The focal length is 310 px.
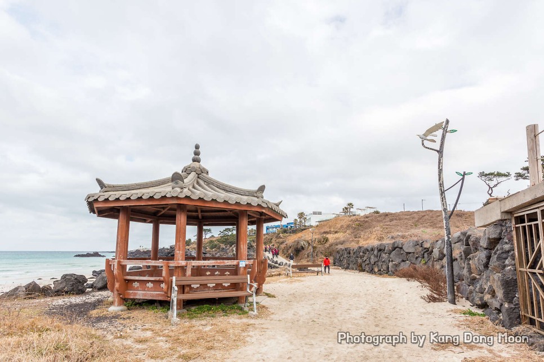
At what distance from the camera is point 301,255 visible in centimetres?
3728

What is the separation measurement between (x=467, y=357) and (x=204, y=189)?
7120 millimetres

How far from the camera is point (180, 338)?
236 inches

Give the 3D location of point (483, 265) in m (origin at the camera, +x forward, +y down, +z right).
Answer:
(7.53, 2.04, 5.09)

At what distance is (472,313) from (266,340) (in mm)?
5488

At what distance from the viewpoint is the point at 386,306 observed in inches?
387

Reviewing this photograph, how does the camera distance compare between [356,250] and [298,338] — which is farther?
[356,250]

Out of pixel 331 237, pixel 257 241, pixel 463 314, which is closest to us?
pixel 463 314

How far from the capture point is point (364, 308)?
9445 mm

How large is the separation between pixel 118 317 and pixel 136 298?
1.23m

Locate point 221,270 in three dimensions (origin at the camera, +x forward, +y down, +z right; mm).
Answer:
(11102, 3188, -1809)

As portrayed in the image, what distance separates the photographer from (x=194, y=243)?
2872 inches

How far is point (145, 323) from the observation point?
23.3 feet

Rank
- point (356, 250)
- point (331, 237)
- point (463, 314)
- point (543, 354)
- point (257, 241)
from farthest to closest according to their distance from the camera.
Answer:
point (331, 237)
point (356, 250)
point (257, 241)
point (463, 314)
point (543, 354)

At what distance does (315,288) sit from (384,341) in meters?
8.09

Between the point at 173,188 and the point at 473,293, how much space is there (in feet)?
28.2

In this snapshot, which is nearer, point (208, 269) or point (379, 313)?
point (379, 313)

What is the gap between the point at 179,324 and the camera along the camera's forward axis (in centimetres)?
702

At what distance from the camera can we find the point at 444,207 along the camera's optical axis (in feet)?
32.8

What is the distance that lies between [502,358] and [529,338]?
1159mm

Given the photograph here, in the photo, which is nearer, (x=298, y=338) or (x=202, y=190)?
(x=298, y=338)

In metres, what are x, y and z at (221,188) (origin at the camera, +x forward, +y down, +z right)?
(10.12, 0.23, -1.63)

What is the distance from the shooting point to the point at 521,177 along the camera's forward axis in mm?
34500
